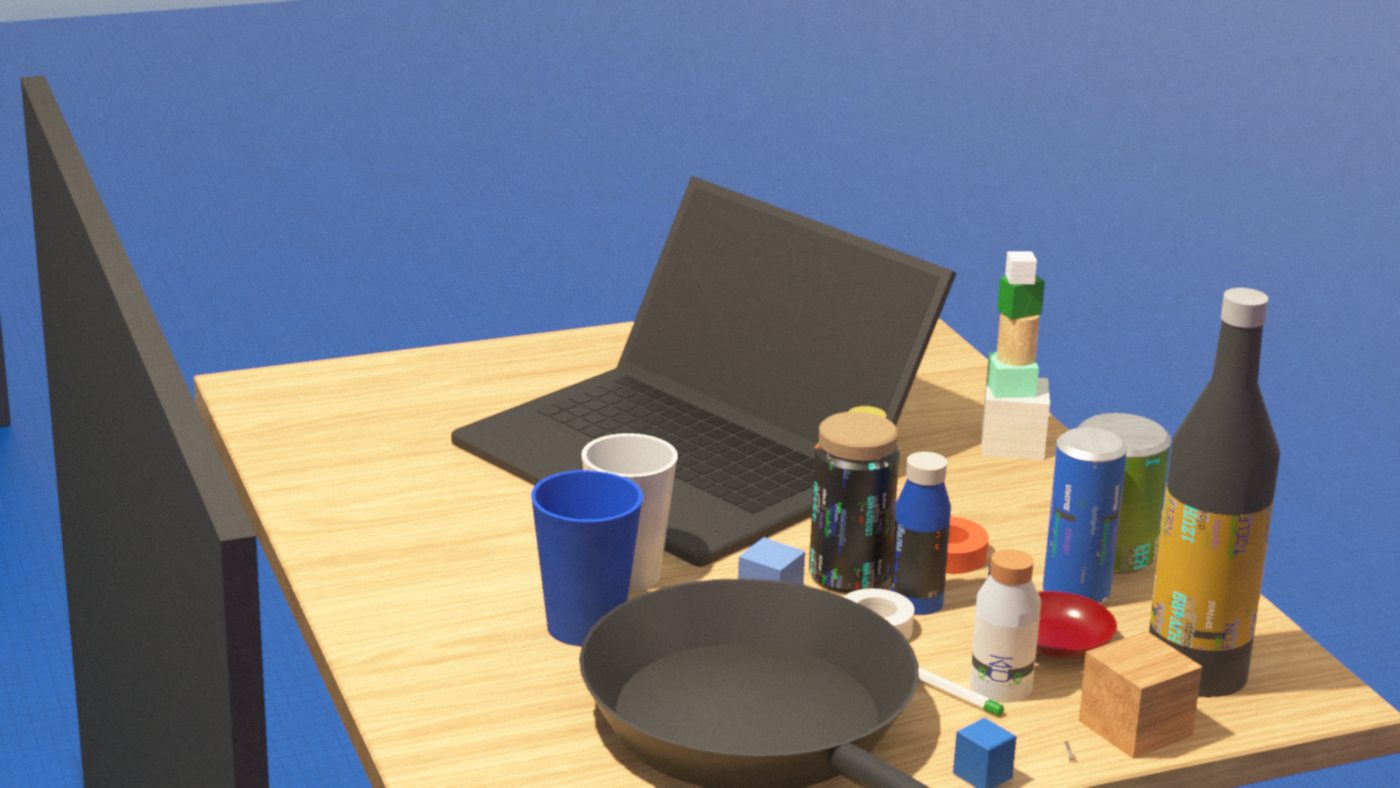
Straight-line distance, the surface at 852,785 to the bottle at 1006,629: 0.6 ft.
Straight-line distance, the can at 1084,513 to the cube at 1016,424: 0.9 ft.
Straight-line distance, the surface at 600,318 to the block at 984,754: 9.0 ft.
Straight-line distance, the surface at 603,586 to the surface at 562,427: 1.2 ft.
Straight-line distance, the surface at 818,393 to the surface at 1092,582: 1.1 ft.
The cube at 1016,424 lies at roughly 7.0 ft from the camera.
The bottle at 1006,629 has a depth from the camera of 5.8 ft.
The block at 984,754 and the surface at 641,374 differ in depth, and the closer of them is the block at 984,754.
